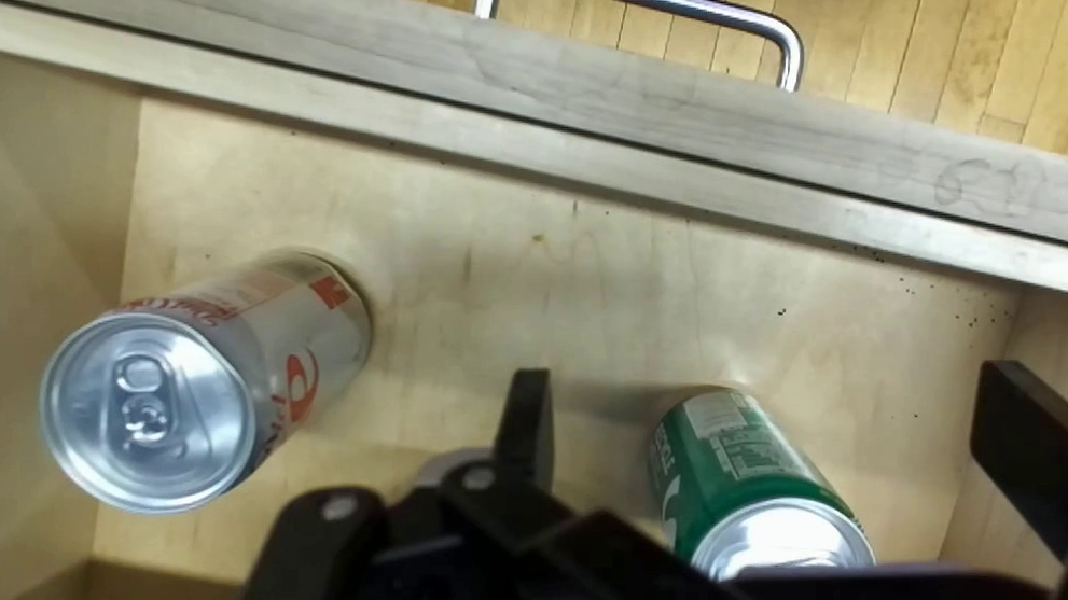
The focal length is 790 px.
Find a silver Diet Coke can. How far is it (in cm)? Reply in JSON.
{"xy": [194, 374], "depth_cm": 20.0}
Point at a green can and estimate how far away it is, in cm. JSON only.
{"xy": [754, 512], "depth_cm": 20.7}
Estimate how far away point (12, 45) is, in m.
0.19
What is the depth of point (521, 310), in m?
0.30
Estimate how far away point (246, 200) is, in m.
0.29
